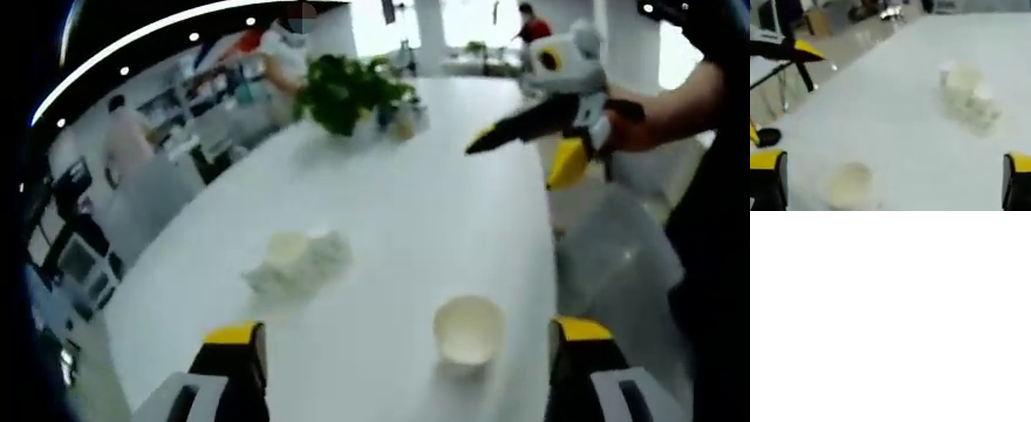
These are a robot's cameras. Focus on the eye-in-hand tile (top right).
please estimate depth for the single paper cup located at (852, 191)
about 0.237 meters
In terms of distance from the camera, does the point at (851, 161) exceed the point at (987, 62)?
no
What is the distance between the camera and the point at (766, 0)?
about 0.553 meters
how much behind the point at (910, 118) is the point at (842, 11)
about 4.173 meters
